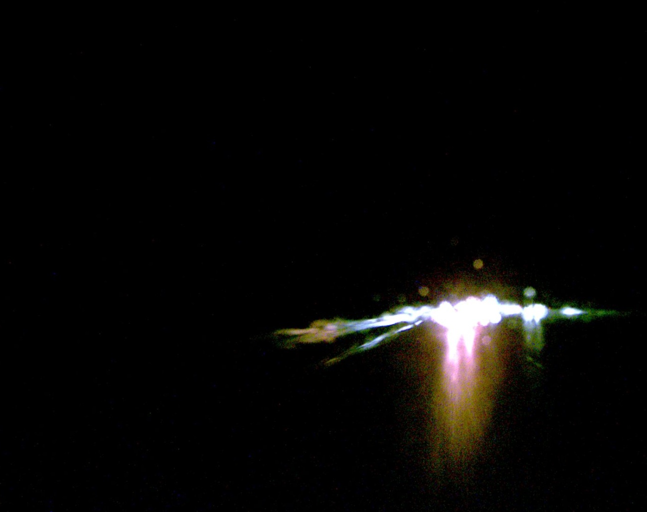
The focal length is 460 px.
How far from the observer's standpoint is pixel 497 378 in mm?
9428

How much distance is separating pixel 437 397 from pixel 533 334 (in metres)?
16.1

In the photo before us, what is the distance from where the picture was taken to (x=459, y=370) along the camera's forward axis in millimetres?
11042

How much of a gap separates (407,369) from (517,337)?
10828mm

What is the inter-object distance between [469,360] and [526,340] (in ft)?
22.6

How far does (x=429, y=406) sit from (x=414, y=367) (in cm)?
494

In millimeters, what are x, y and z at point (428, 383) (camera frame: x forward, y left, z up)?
(9492, -2187, -2715)

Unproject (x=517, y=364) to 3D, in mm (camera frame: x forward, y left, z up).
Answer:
(11410, -5154, -2881)

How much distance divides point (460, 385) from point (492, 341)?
36.1 ft

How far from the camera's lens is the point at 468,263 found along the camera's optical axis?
3.01 meters

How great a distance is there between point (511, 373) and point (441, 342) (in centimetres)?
1005

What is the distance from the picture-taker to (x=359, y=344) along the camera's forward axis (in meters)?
20.8

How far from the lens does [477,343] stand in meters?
18.2

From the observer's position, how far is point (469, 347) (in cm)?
1710

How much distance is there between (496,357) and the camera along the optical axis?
13.2m

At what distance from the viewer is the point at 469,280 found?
9.90 ft

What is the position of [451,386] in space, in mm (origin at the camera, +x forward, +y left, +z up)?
(8831, -2520, -2637)

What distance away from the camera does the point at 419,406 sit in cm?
735
